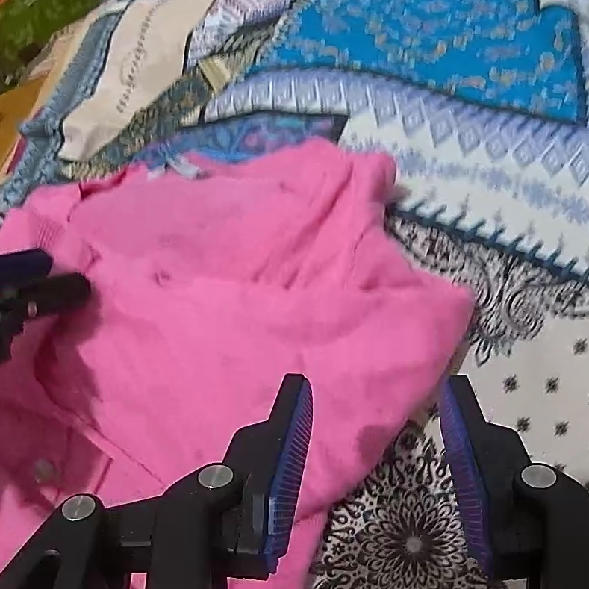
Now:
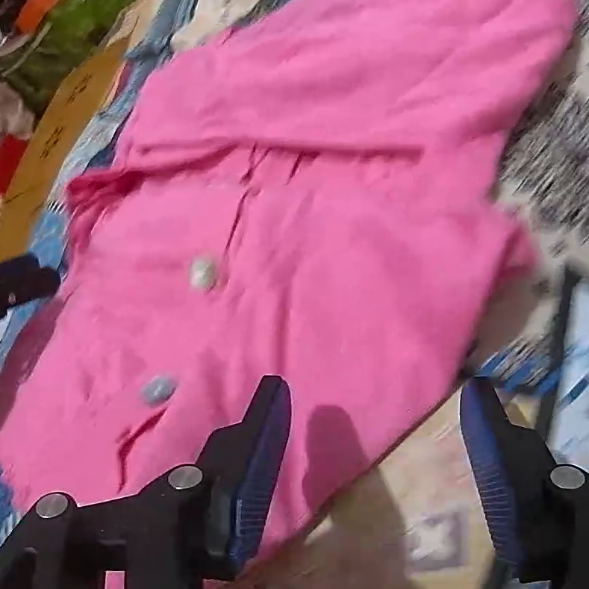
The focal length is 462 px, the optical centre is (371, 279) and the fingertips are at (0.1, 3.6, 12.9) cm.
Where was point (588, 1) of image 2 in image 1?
[498, 279]
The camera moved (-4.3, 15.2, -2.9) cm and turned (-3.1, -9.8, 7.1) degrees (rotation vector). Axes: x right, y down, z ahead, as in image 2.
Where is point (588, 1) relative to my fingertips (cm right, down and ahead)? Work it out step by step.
Match in image 1: (498, 279)
Lens distortion: too large to triangulate
Depth ≈ 22.3 cm
Right of the camera ≈ 13.4 cm
Down from the camera ≈ -17.1 cm
Offset = (right, down, depth) - fingertips = (13.4, -17.1, 22.3) - (0.1, 3.6, 12.9) = (13.3, -20.7, 9.4) cm
Between the fingers? no
